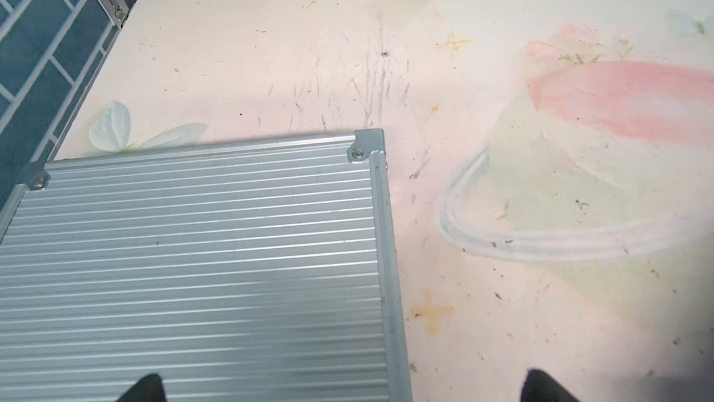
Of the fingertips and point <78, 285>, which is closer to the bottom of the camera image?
The fingertips are nearer the bottom of the camera image than point <78, 285>.
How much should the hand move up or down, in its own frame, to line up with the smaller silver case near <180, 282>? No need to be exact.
It's 3 inches down.
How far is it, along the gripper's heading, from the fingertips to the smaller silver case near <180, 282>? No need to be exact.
4 inches more.
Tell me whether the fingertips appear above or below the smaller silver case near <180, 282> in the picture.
In the picture, the fingertips are below the smaller silver case near <180, 282>.
